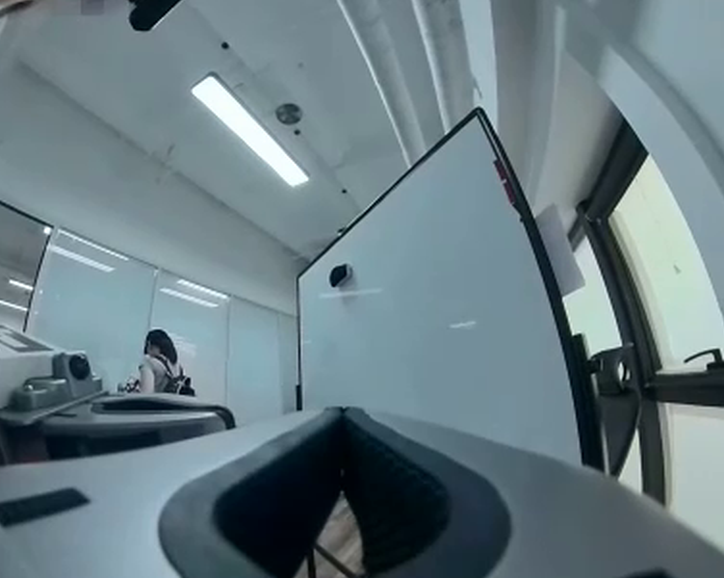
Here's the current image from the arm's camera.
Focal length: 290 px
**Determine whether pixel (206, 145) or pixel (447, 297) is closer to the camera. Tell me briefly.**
Pixel (447, 297).

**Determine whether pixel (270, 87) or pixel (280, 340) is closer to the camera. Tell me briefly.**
Pixel (270, 87).

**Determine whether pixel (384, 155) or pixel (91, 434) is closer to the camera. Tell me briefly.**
Pixel (91, 434).

